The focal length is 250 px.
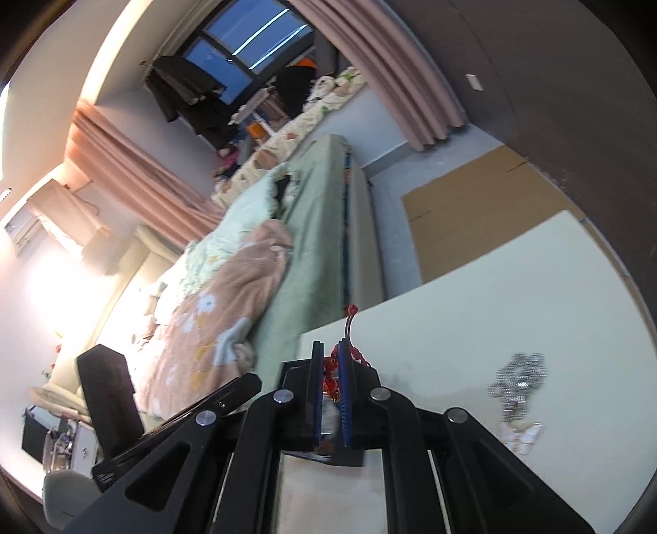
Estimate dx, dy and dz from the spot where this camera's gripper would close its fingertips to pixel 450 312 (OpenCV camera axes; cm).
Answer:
(13.8, -0.1, 13.4)

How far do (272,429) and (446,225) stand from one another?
3.502ft

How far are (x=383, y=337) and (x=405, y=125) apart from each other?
55.82 inches

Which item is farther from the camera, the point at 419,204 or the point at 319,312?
the point at 419,204

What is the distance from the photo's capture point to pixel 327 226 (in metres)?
0.713

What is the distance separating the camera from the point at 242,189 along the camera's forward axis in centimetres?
182.8

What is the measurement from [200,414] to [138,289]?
1974mm

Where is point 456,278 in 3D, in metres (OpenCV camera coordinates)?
(0.158, -0.004, 0.283)

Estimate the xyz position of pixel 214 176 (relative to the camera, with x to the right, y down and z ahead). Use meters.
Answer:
(-1.110, -1.030, 2.142)

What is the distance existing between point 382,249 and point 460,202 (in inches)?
16.89

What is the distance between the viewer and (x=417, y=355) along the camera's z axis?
26.2cm

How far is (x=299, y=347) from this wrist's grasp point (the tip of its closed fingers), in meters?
0.299

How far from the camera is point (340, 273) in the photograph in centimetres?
64.0

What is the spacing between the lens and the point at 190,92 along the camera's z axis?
140.5cm

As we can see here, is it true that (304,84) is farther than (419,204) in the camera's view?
Yes

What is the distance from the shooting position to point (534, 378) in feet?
0.513

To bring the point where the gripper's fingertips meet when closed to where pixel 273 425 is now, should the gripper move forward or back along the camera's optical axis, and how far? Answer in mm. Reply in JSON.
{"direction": "back", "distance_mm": 63}

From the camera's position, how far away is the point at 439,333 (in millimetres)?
260

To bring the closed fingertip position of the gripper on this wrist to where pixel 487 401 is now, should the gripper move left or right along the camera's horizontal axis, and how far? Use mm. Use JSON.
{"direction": "right", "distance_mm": 145}

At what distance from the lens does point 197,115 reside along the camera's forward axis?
5.193 feet

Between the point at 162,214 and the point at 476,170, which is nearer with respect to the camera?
the point at 476,170

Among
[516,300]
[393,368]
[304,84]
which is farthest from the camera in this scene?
[304,84]

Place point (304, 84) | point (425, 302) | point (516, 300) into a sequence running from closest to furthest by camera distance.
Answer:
1. point (516, 300)
2. point (425, 302)
3. point (304, 84)

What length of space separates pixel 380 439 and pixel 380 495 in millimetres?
208

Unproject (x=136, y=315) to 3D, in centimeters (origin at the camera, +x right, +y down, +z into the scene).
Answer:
(-127.8, 22.7, 132.0)

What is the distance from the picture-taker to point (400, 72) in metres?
1.000

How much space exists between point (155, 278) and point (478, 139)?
2864mm
